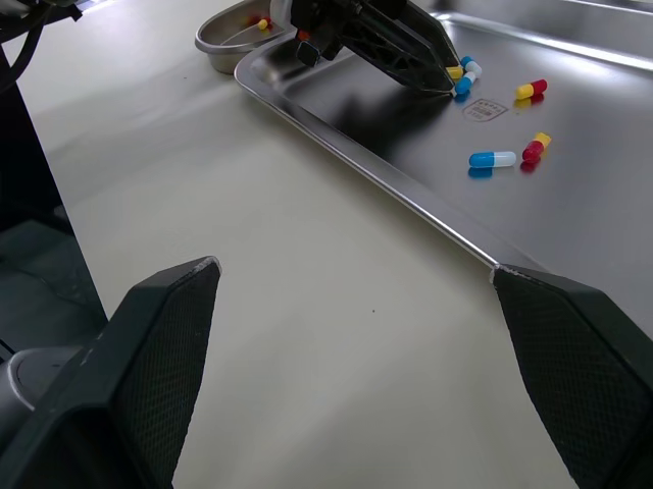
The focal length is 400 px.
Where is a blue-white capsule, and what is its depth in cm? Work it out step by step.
Location: (491, 158)
Edge pixels: (469, 159), (515, 159)
Size in the image = 515 - 469 = 46 px
Physical size ~ 2.2 cm
Distance = focal length * physical size / size in the image = 400 * 2.2 / 46 = 19.1 cm
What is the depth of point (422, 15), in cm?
24.8
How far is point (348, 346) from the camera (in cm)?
15.0
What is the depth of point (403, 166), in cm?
21.1
